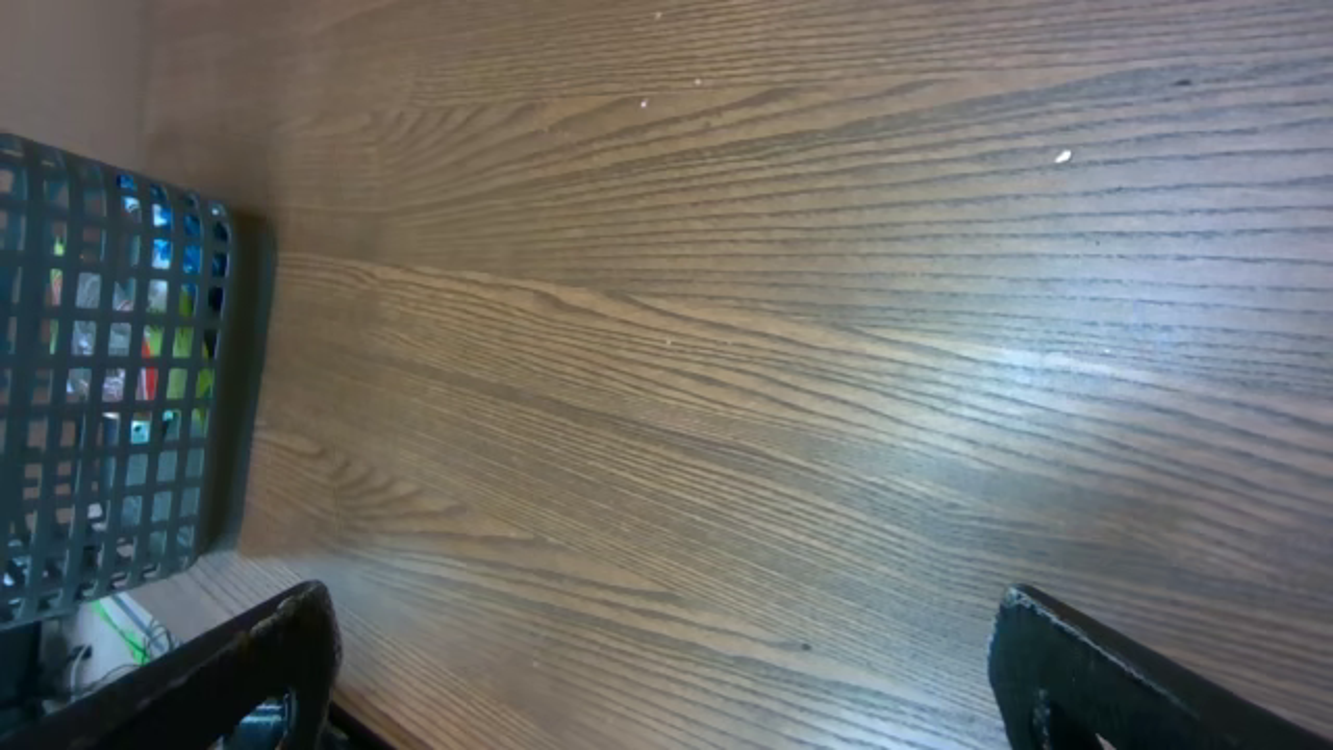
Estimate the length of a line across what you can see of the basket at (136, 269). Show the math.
True size ≈ 35.8 cm
Opposite edges: (136, 173), (136, 584)
Size in pixels = 584 − 173 = 411 px
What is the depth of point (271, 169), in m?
0.644
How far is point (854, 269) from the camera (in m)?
0.334
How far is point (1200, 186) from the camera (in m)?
0.260
